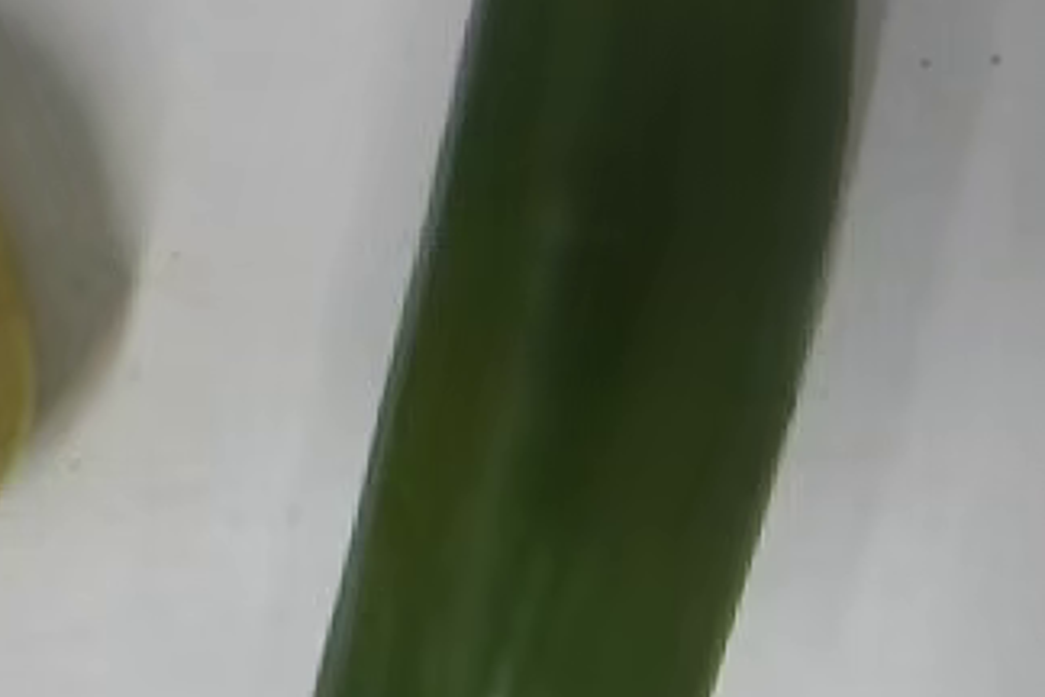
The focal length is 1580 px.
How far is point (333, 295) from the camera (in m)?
0.209
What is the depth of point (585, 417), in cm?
17.5
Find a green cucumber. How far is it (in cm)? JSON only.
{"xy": [617, 272], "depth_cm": 17.2}
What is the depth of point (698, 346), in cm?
17.6
